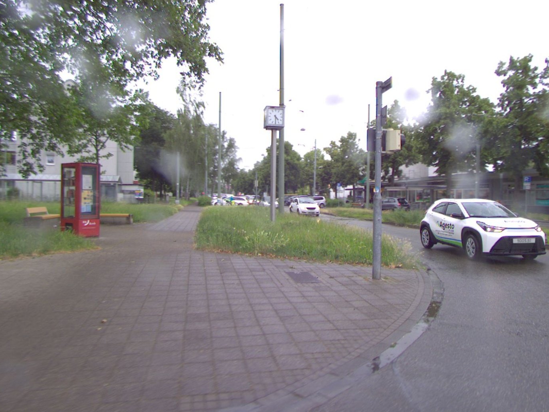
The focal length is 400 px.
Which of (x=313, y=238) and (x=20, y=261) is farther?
(x=313, y=238)

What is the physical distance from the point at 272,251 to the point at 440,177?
137ft

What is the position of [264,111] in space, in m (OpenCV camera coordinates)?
(-0.40, -3.74, 16.32)

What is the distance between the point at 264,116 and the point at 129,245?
8.00m

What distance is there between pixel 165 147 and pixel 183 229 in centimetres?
4089

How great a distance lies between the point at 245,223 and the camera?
1370cm

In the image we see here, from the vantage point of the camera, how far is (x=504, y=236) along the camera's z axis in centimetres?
927

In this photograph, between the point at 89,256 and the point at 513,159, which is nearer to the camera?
the point at 89,256

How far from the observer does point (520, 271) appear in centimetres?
825

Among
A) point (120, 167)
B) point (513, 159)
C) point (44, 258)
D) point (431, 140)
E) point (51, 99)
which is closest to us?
point (44, 258)

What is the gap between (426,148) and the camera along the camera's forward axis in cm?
3617

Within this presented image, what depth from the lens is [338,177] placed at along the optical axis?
61.3 meters

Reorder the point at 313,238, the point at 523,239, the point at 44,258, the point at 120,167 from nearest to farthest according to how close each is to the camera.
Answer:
1. the point at 44,258
2. the point at 523,239
3. the point at 313,238
4. the point at 120,167

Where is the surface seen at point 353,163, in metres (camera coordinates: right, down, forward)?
(11.89, -6.03, 58.68)

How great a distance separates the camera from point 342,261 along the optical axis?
9.18 meters

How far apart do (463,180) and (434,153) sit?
935 cm

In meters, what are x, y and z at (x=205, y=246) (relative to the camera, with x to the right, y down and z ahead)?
(-1.79, 1.02, 10.39)

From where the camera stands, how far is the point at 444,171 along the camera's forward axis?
1470 inches

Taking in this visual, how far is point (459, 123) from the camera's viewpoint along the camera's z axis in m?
33.9

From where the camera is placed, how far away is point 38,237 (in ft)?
31.1

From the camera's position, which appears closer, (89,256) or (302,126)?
(89,256)

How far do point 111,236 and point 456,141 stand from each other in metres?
30.8

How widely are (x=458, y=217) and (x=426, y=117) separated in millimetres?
30610
